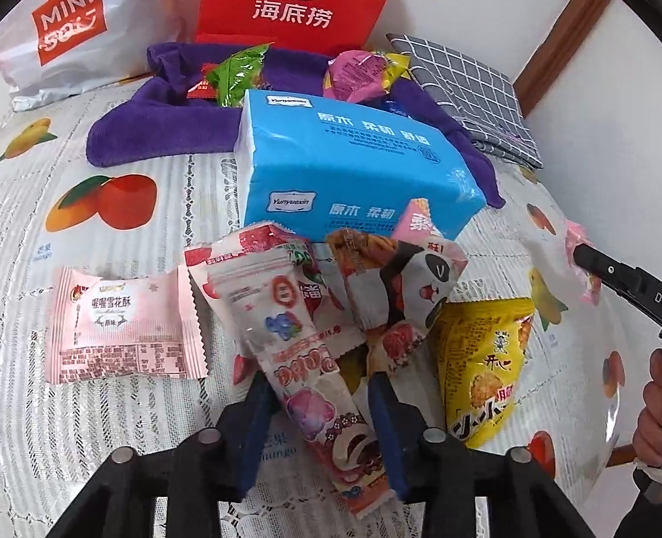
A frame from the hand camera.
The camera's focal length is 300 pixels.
the surface at (388, 405) depth:
8.9 cm.
the surface at (374, 129) distance from viewpoint:
16.7 cm.
farther of the surface at (257, 213) and the surface at (112, 99):
The surface at (112, 99).
est. distance the surface at (332, 107) to the surface at (240, 70):
9.6 cm.
depth of the surface at (240, 70):
19.3 cm.
viewer distance to the surface at (332, 107):
16.8 cm.
estimated depth of the surface at (177, 312):
11.6 cm.
